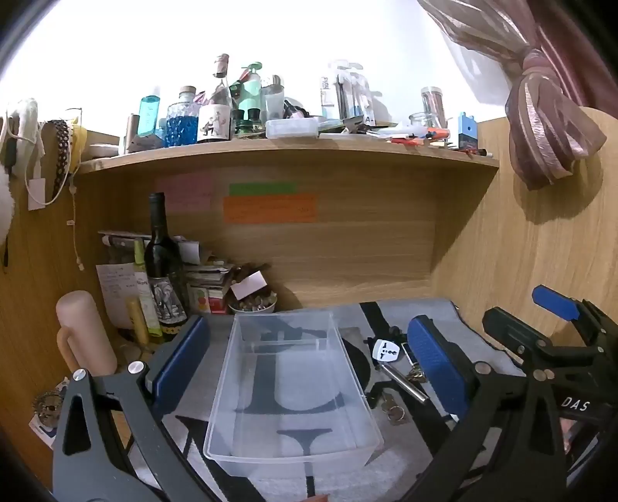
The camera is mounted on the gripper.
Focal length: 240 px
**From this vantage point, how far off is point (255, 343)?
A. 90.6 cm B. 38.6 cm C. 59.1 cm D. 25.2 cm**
B

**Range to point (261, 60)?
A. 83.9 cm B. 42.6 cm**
B

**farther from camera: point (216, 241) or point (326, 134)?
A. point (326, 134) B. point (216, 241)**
B

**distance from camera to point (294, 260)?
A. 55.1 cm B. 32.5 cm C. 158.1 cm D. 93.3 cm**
A

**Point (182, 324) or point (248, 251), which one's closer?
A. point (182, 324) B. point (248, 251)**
A

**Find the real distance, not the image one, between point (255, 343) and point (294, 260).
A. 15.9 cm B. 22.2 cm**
B

